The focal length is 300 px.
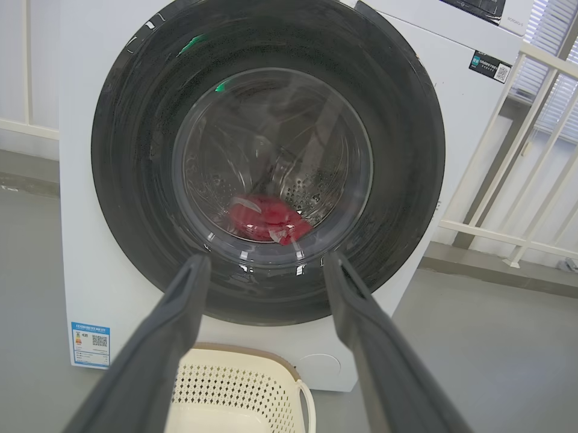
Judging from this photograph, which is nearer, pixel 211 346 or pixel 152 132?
pixel 152 132

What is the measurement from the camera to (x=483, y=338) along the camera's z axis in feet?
3.266

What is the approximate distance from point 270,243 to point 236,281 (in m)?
0.094

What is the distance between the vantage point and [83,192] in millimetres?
389

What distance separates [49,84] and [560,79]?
1740mm

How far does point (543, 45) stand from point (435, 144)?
1148 mm

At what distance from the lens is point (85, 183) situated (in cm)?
38.4

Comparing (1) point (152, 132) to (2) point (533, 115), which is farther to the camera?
(2) point (533, 115)

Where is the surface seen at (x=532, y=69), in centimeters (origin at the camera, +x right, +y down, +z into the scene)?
(86.6, -52.4, 101.9)

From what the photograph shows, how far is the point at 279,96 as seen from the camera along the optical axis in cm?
39.3

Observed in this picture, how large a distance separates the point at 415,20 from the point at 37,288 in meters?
0.891

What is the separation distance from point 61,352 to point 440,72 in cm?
80.3

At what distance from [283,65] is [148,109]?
17.4cm

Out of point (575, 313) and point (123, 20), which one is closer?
point (123, 20)

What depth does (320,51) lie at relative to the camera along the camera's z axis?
0.335 meters

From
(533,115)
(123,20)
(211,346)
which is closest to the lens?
(123,20)

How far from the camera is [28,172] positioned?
2.830 ft

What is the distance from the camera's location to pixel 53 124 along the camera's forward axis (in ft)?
2.864

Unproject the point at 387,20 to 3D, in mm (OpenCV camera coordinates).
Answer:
(113, -224, 327)

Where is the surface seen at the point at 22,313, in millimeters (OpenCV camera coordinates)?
(-562, 207, 575)

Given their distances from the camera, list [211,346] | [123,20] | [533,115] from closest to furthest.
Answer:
1. [123,20]
2. [211,346]
3. [533,115]

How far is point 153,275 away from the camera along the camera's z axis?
0.419 meters

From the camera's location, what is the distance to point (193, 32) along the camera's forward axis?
304mm
